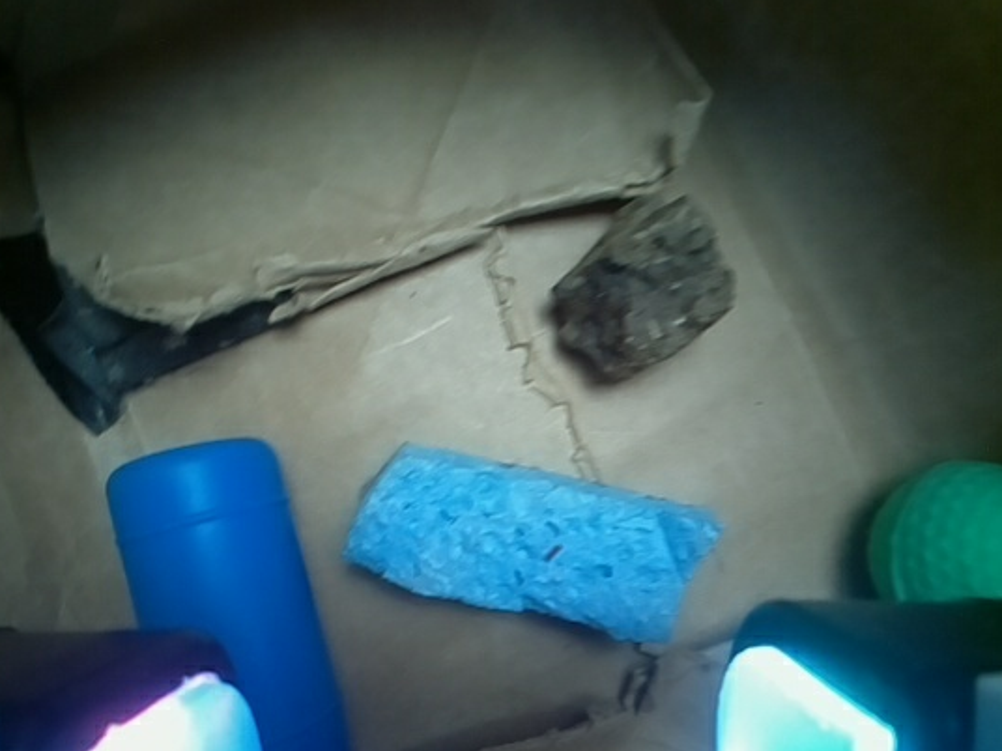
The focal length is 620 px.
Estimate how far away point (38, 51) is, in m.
0.138
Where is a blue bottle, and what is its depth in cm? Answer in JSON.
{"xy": [232, 611], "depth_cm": 11.1}
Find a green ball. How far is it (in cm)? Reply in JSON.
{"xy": [971, 531], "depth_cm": 11.2}
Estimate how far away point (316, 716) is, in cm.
11.6
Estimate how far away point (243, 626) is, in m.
0.111
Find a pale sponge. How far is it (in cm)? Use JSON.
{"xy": [531, 542], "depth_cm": 11.9}
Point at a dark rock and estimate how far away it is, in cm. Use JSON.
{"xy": [644, 290], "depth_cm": 12.2}
